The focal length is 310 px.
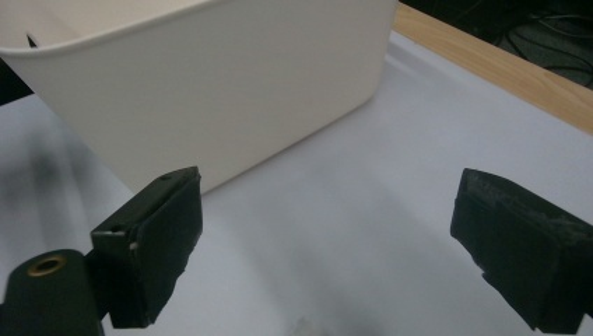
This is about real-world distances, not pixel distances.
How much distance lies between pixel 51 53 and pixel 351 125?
226 millimetres

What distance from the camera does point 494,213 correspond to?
0.074m

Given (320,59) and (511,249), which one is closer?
(511,249)

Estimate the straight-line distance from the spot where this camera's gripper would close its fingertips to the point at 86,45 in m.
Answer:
0.112

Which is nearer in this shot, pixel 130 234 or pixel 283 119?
pixel 130 234

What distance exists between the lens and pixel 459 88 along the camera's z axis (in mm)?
313

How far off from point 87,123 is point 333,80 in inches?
6.52

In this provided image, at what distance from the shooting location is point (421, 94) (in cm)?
31.1

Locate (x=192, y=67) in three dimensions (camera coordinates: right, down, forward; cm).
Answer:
(-5.4, -5.2, 15.9)

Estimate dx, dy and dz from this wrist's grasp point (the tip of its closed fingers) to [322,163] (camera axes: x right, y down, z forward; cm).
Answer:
(1.4, -1.0, 15.3)

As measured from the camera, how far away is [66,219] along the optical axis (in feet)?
0.808

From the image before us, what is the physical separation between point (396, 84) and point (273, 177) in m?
0.170

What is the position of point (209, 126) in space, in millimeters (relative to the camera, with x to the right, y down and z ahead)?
(-55, -26, 194)

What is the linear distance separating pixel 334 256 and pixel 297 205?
50 millimetres

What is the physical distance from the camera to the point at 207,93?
6.93 inches

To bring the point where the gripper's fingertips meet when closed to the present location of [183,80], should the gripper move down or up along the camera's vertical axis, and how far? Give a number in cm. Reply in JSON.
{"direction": "up", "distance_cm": 5.3}

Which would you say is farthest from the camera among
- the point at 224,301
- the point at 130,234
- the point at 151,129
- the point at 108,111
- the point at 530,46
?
the point at 530,46

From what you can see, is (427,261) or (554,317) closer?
(554,317)

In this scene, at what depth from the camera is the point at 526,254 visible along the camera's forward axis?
6.6 cm

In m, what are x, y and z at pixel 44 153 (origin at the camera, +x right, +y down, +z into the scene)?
(-0.244, -0.014, 0.292)

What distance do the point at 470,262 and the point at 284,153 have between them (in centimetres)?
16.5

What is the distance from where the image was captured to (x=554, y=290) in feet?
0.197

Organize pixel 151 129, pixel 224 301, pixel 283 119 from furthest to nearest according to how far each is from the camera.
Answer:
pixel 283 119 → pixel 224 301 → pixel 151 129

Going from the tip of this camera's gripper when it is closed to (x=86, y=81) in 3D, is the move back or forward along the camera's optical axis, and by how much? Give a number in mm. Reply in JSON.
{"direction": "forward", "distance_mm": 23}

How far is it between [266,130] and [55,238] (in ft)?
0.610

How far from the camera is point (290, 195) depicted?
0.810ft

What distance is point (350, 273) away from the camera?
20.7 cm
